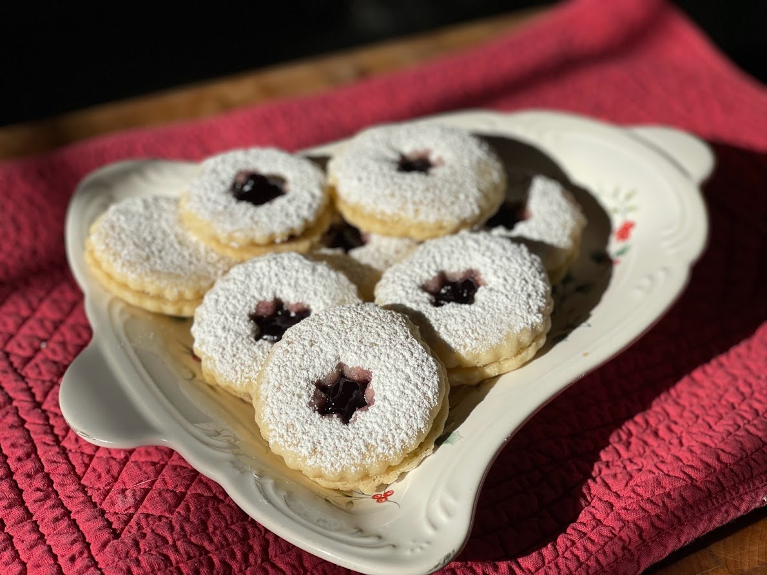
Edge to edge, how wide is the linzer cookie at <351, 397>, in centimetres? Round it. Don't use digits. six centimetres
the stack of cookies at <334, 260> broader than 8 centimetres yep
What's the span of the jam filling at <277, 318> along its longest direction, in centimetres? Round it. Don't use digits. two centimetres
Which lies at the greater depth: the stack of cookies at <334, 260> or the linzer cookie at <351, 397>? the stack of cookies
